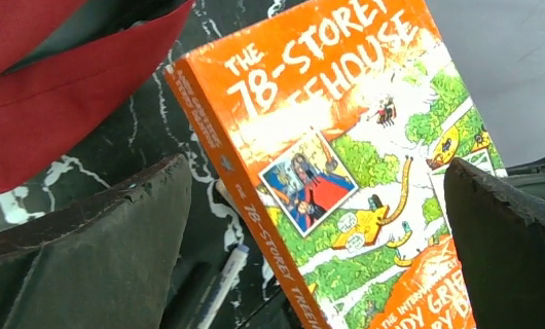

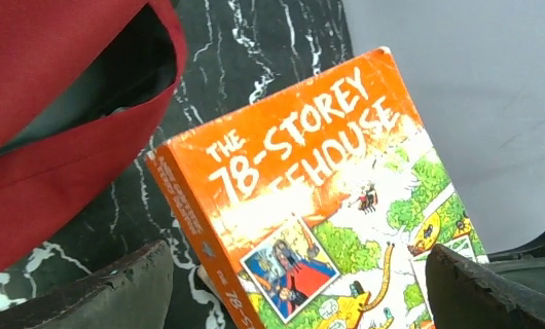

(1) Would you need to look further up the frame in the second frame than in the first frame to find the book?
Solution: no
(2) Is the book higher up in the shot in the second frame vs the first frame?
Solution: no
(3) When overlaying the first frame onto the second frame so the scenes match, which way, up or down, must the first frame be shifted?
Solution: down
